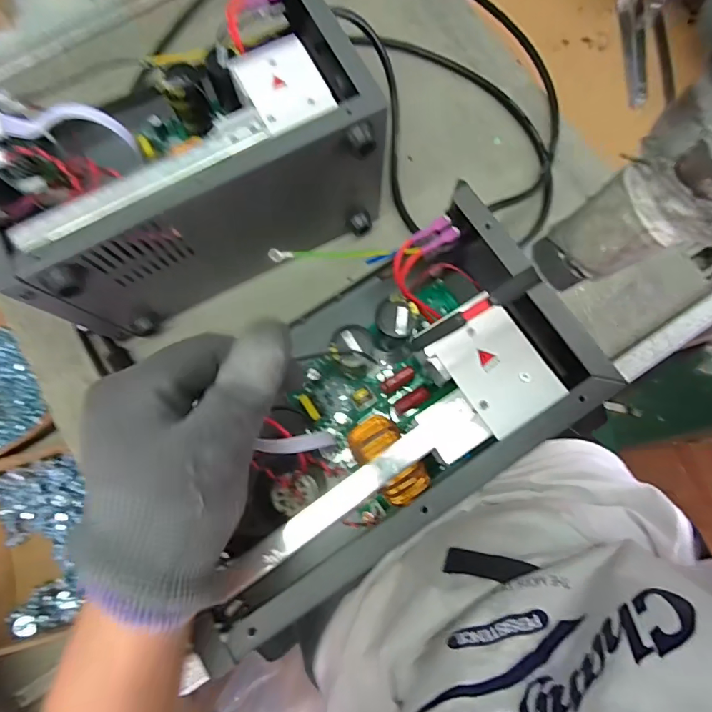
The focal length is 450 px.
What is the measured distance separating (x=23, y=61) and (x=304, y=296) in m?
0.415

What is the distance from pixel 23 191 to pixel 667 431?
132.8 centimetres

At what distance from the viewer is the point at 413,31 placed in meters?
0.504

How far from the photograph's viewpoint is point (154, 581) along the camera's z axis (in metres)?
0.168

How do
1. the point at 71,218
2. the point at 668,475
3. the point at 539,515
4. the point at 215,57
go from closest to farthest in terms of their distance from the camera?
1. the point at 71,218
2. the point at 215,57
3. the point at 539,515
4. the point at 668,475

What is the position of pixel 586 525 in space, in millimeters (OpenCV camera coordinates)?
(200, 147, 389)

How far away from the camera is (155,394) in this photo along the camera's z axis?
0.187m

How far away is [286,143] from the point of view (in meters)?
0.313

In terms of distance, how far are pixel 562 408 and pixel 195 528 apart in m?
0.204

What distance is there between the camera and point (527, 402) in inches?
10.63

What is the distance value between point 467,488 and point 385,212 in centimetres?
29.8

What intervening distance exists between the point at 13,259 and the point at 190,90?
6.94 inches

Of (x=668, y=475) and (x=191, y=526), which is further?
(x=668, y=475)

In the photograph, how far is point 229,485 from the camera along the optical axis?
0.180 metres

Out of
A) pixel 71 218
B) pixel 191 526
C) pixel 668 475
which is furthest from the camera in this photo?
pixel 668 475

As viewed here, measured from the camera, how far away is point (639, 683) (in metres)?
0.219

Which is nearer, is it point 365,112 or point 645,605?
point 645,605

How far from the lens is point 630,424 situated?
117.3cm

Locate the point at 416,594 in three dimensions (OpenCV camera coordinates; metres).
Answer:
(0.052, 0.202, 0.386)

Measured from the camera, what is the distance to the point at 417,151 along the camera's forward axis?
47.1 centimetres

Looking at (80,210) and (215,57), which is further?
(215,57)

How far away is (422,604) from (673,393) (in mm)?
1014

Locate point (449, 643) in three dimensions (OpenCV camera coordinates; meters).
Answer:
(0.064, 0.194, 0.306)
